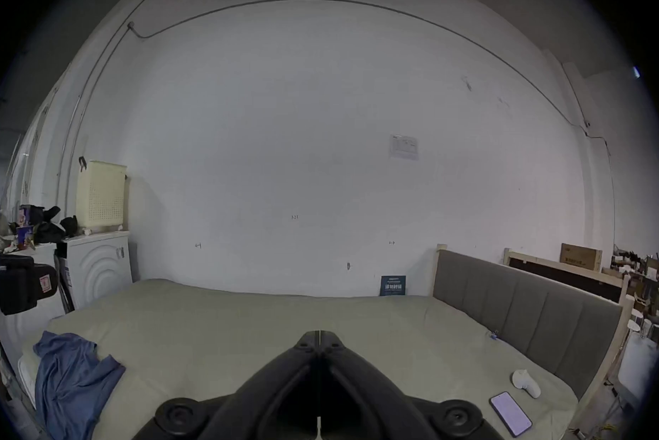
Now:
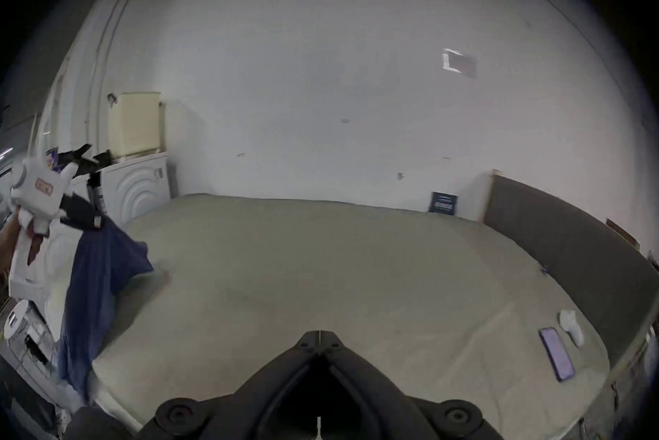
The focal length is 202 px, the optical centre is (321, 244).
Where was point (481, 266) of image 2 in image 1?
[427, 351]
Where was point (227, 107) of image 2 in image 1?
[187, 195]
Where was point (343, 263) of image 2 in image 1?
hidden
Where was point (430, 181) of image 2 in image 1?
[377, 266]
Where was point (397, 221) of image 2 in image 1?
[347, 314]
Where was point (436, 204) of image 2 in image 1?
[386, 287]
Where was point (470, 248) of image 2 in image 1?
[416, 333]
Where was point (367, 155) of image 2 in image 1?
[317, 249]
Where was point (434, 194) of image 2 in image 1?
[383, 278]
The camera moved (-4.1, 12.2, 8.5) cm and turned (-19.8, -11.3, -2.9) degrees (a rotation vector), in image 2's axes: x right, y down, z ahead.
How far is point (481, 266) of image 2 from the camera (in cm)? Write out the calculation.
Match in image 1: (427, 351)
Lens distortion: too large to triangulate
Estimated depth ≈ 52.4 cm
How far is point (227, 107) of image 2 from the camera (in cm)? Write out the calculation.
Match in image 1: (187, 195)
Lens distortion: too large to triangulate
Estimated depth ≈ 99.7 cm
